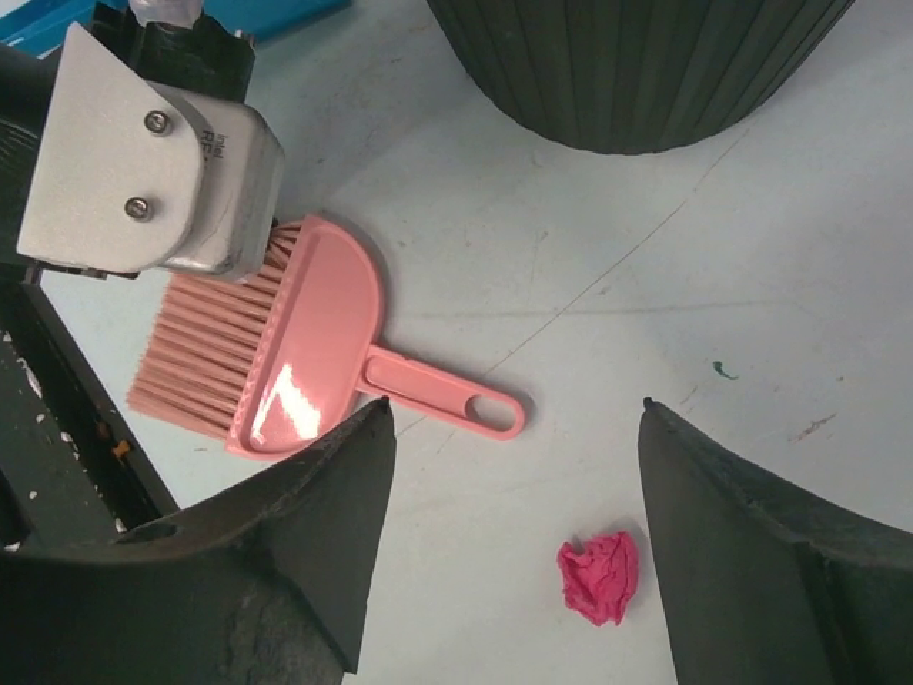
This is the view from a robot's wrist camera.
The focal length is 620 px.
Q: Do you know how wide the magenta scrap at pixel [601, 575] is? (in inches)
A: Just about 1.3 inches.
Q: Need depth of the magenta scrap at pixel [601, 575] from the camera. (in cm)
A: Looks like 26.2 centimetres.
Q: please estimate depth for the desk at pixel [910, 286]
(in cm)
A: I'd estimate 27.2 centimetres.
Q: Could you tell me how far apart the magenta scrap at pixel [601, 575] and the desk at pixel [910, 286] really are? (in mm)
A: It comes to 188 millimetres.
